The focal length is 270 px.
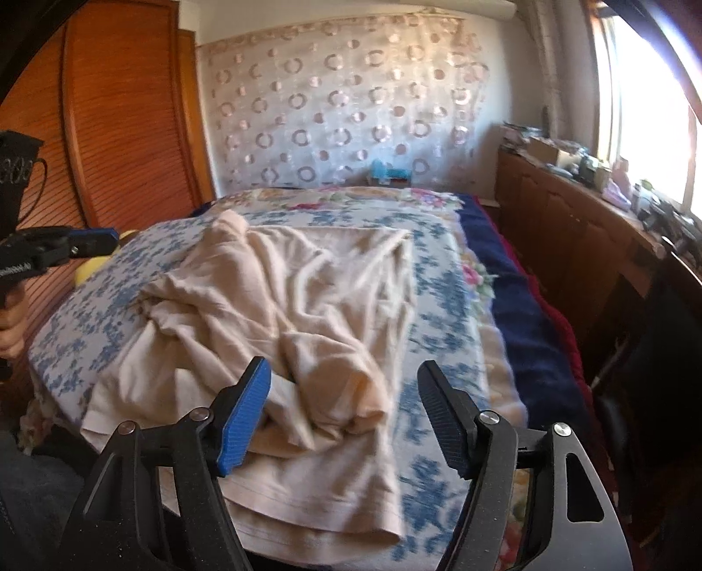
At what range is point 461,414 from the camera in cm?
7.4

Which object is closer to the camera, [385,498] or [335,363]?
[385,498]

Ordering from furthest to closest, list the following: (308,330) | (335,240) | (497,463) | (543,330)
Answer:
(543,330) → (335,240) → (308,330) → (497,463)

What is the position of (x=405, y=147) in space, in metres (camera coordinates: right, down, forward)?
(0.472, -1.093, 1.819)

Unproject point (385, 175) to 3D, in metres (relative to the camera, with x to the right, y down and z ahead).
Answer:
(0.310, -0.856, 1.866)

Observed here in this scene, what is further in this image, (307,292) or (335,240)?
(335,240)

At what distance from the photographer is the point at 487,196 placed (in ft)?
6.272

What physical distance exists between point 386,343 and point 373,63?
83.12 inches

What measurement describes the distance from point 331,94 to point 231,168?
1082 mm

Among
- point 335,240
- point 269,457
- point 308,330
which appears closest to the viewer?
point 269,457

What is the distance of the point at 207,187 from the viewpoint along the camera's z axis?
2083mm

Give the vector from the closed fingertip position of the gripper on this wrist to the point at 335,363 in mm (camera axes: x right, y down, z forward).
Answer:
(-6, 6, 27)

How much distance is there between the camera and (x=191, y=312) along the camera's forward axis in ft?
0.774

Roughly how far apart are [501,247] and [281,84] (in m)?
1.942

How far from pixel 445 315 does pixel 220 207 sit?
4.651 ft

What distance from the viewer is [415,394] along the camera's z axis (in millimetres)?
181

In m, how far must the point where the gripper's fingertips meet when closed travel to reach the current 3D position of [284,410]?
0.047

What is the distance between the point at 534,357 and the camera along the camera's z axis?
0.470 metres

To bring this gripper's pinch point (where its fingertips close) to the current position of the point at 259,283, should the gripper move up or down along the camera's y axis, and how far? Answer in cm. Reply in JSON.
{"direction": "up", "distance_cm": 4.3}

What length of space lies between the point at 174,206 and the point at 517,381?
1537 mm

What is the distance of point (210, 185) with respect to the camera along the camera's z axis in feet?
6.946

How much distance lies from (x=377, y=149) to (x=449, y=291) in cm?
194.2

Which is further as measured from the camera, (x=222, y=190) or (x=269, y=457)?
(x=222, y=190)

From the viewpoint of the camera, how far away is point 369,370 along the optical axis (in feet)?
0.495

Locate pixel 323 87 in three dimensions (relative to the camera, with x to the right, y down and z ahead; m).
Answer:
(-0.151, -1.528, 1.607)

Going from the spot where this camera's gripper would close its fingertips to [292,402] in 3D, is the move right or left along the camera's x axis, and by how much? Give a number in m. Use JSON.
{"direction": "left", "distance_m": 0.031}

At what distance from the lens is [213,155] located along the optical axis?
6.587 feet
